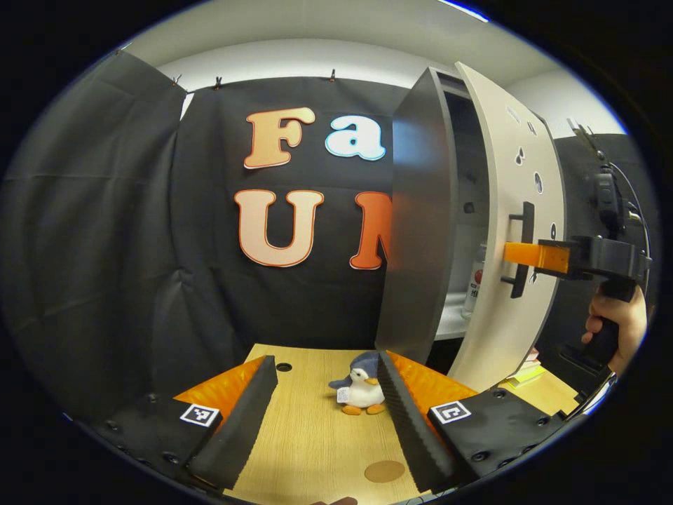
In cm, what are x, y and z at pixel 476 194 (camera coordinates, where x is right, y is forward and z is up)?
(46.8, 62.0, 21.8)

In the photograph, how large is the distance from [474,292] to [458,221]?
299mm

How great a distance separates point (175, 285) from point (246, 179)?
0.526 meters

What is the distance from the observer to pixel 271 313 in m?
0.812

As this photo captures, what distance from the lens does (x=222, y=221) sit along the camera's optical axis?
76.0cm

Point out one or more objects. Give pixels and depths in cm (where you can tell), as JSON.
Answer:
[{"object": "wooden table", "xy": [311, 435]}, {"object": "round brown coaster", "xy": [384, 470]}, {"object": "small plush penguin", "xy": [360, 391], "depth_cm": 46.0}, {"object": "pale cabinet door", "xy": [493, 210]}, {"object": "bottle", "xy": [474, 279], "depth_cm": 42.3}]

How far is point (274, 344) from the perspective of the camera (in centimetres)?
83.0

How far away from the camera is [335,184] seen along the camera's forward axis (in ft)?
2.506

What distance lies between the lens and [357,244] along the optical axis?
77.7cm

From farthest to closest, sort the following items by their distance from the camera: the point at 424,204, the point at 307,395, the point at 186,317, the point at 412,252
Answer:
the point at 186,317, the point at 307,395, the point at 412,252, the point at 424,204

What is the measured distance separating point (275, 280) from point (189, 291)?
35.5 cm

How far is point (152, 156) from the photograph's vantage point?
0.557 m

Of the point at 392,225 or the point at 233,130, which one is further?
the point at 233,130

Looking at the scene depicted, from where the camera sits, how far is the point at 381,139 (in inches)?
30.71

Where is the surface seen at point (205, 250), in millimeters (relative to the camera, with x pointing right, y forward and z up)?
(-501, 757, 12)

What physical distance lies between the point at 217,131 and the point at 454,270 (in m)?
1.071

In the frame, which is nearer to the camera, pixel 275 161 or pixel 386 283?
pixel 386 283

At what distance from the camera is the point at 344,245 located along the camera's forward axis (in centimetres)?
77.8
